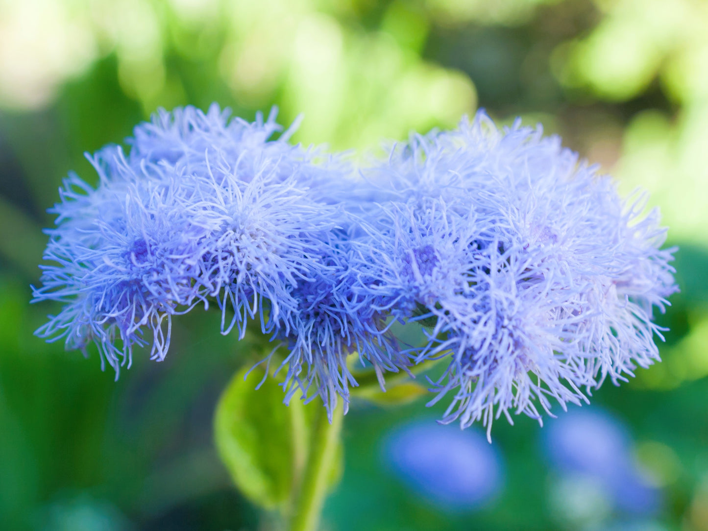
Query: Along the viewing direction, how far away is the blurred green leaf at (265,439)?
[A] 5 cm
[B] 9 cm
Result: [B] 9 cm
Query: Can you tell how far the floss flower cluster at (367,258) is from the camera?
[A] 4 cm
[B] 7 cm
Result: [B] 7 cm
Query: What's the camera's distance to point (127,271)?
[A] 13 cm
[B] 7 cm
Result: [B] 7 cm
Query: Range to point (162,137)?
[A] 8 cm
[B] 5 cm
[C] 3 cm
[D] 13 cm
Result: [A] 8 cm
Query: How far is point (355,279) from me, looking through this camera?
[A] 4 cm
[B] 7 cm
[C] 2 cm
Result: [B] 7 cm
